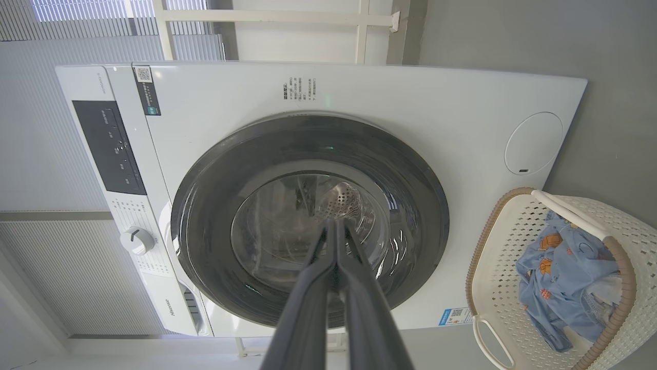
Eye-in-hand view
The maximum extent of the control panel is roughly 146 mm.
